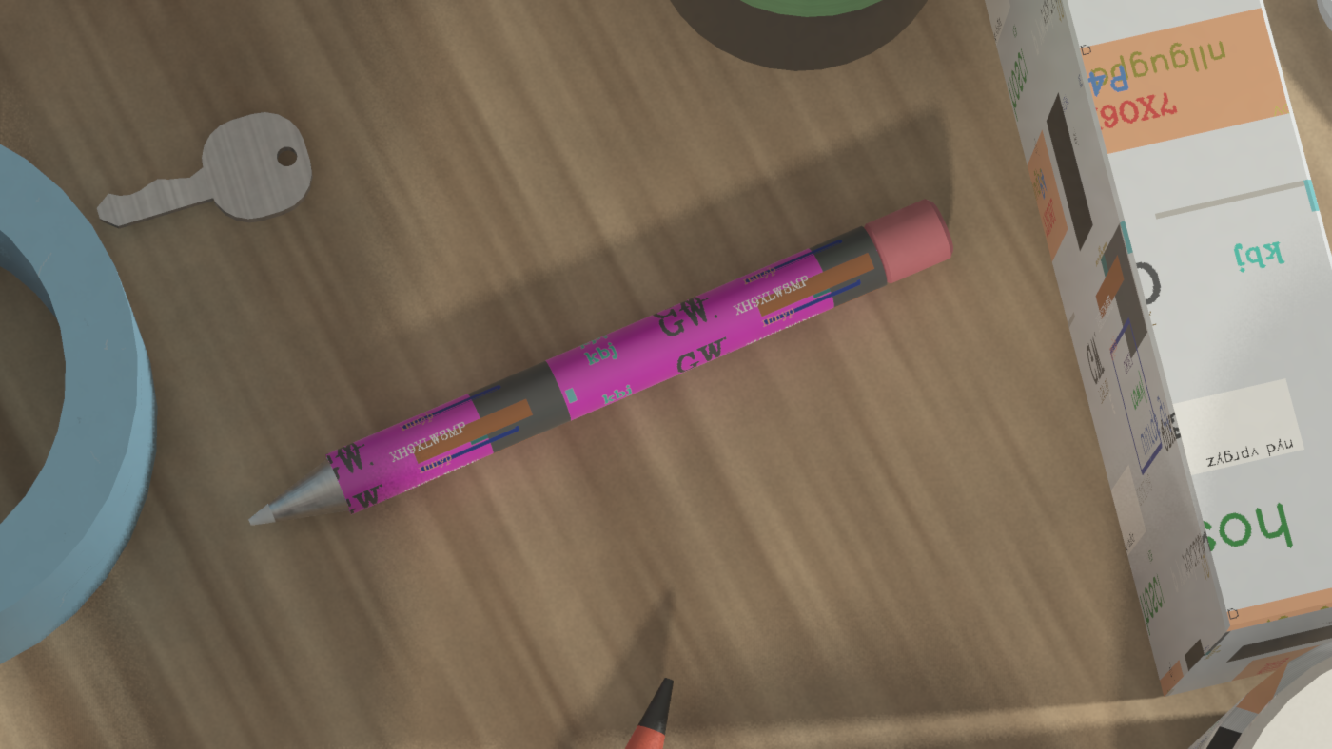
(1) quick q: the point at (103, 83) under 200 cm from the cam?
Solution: Yes.
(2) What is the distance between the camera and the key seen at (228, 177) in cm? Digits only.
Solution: 94.8
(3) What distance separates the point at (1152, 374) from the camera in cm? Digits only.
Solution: 86.7
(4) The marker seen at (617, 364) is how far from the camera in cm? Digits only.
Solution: 93.4
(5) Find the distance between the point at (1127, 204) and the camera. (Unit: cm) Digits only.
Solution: 86.5
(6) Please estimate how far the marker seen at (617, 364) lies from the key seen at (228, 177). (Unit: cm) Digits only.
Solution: 8.6
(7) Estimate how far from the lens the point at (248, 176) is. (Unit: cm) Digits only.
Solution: 94.9
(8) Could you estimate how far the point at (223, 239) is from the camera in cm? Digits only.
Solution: 94.9
